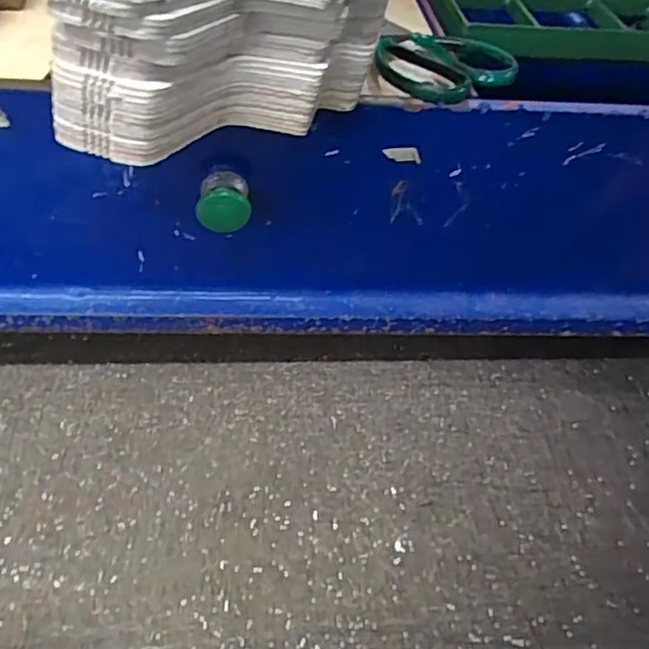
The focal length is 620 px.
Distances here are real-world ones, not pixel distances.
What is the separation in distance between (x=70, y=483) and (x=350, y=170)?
13.63 inches

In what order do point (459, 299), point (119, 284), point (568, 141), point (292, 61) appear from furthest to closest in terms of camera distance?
1. point (459, 299)
2. point (119, 284)
3. point (568, 141)
4. point (292, 61)

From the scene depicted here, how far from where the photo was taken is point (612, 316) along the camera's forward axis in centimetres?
57.5

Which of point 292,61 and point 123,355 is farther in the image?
point 123,355

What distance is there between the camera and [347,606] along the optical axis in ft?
1.601

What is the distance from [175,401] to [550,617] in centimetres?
34.5

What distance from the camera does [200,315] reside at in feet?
1.714

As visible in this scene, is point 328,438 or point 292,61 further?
point 328,438

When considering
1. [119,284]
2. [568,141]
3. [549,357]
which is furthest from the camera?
[549,357]

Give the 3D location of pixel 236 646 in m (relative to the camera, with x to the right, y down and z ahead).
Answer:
(-0.063, 0.222, 0.468)

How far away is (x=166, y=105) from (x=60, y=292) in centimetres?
25.8

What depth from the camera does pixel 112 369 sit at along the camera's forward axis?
59.7 centimetres

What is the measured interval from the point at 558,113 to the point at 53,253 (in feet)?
1.283

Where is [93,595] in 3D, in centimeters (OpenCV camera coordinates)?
(-17.1, 19.5, 47.8)

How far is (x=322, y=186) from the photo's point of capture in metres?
0.451

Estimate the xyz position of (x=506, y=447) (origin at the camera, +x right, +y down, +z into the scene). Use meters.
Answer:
(0.161, 0.105, 0.579)

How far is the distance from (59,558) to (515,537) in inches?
14.03

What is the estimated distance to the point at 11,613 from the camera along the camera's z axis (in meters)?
0.467

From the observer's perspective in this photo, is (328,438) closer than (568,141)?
No

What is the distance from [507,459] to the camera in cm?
57.2

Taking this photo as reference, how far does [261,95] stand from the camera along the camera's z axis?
0.340 meters

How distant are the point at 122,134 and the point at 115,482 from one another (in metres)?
0.326

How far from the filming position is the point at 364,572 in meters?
0.503
